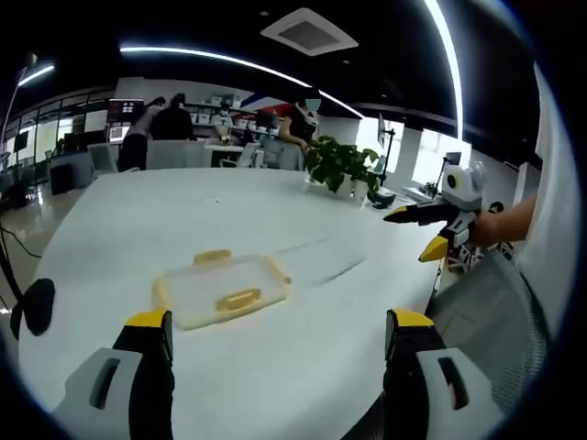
pixel <388, 298> camera depth (cm):
29.5
pixel <163, 236> camera depth (cm):
34.0
pixel <149, 116> camera depth (cm):
190.9
pixel <242, 66> camera depth (cm):
372.3
pixel <254, 314> camera depth (cm):
22.7
pixel <238, 279> camera depth (cm):
28.2
pixel <408, 258>–pixel <388, 298> distance (cm):
22.2
pixel <408, 258> distance from viewpoint (cm):
45.4
